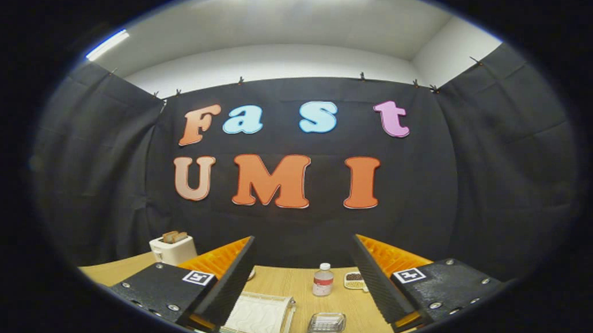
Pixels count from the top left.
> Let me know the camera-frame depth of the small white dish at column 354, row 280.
59.1 cm.
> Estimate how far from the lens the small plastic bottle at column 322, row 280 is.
47.0 cm.
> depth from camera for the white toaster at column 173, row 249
54.2 cm.
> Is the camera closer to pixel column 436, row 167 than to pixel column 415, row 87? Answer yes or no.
Yes.
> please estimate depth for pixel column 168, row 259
49.1 cm.
